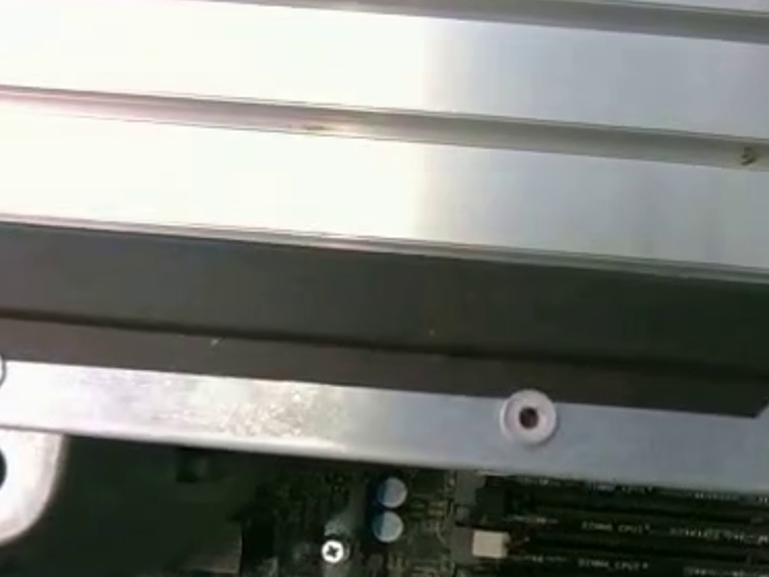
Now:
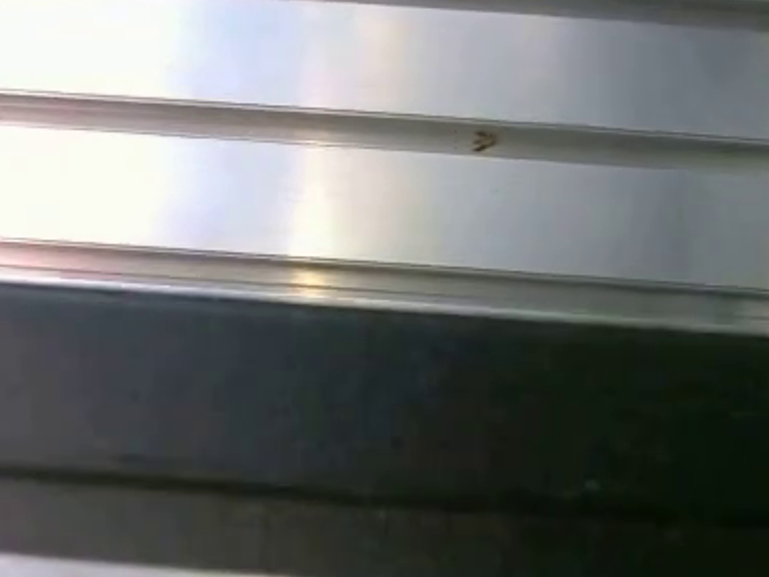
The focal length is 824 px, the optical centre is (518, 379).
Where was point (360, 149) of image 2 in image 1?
[647, 162]
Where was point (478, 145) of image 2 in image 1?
[745, 160]
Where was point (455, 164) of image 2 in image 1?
[728, 176]
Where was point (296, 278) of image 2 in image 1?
hidden
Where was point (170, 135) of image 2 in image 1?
[482, 147]
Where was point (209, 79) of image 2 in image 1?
[518, 99]
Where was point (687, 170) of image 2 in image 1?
out of view
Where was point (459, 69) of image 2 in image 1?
[734, 93]
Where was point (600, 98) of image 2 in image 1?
out of view
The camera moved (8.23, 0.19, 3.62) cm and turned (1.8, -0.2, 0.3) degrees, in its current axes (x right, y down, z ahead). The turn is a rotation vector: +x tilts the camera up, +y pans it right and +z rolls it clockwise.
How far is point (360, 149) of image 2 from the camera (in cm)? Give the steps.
Same point in image 1: (647, 162)
Lens distortion: small
With the camera's turn undone = (647, 162) rotated by (-1.8, 0.2, -0.3) degrees = (648, 189)
Disparity in x = 648 - 360 = 288 px
Pixels from centre = 648 - 518 = 130 px
Depth = (focal length * move right - pixels from centre * move ahead) / disparity = (824 * 8.23 - 130 * 3.62) / 288 = (6781.52 - 470.6) / 288 = 6310.92 / 288 = 21.9 cm
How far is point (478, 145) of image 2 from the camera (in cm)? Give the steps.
Same point in image 1: (745, 160)
Lens distortion: small
With the camera's turn undone = (745, 160) rotated by (-1.8, 0.2, -0.3) degrees = (745, 186)
Disparity in x = 745 - 478 = 267 px
Pixels from centre = 745 - 518 = 227 px
Depth = (focal length * move right - pixels from centre * move ahead) / disparity = (824 * 8.23 - 227 * 3.62) / 267 = (6781.52 - 821.74) / 267 = 5959.78 / 267 = 22.3 cm
